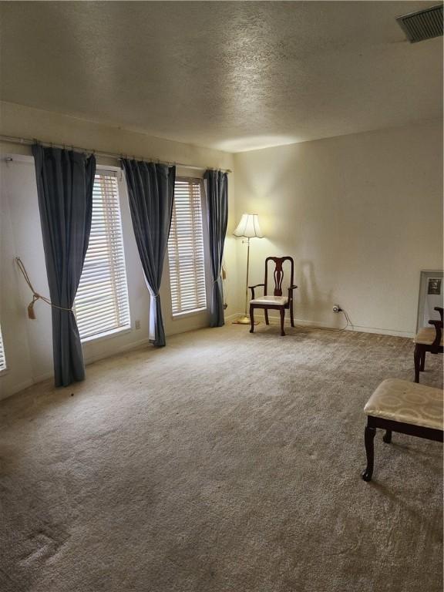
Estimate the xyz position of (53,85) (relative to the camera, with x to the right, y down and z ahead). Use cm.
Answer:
(-122, -153, 267)

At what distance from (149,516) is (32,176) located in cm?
295

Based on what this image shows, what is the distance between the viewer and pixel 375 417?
6.64ft

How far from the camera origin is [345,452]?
239cm

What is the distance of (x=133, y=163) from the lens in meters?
4.06

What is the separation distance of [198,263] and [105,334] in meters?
1.67

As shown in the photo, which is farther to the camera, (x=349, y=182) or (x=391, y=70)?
(x=349, y=182)

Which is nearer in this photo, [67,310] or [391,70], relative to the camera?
[391,70]

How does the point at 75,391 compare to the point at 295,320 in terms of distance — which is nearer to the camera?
the point at 75,391

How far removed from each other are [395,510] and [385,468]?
343mm

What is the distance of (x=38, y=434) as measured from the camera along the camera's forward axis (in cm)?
271

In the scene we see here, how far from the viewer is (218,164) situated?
530 centimetres

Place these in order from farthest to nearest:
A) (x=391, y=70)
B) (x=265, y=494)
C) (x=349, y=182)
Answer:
(x=349, y=182) > (x=391, y=70) > (x=265, y=494)

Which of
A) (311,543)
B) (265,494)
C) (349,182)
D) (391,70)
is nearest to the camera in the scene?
(311,543)

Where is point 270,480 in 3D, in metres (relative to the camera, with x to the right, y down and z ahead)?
(0.29, 1.08, 2.15)

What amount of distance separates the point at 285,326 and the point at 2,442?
3734mm

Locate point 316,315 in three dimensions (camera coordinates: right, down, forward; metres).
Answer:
(1.34, 0.28, 5.25)

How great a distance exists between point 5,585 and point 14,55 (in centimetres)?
275

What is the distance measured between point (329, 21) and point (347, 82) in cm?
94

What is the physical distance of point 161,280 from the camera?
4.61 metres

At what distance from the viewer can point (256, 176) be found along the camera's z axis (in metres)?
5.42

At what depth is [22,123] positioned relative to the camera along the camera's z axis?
316 centimetres

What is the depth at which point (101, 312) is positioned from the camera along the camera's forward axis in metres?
4.06
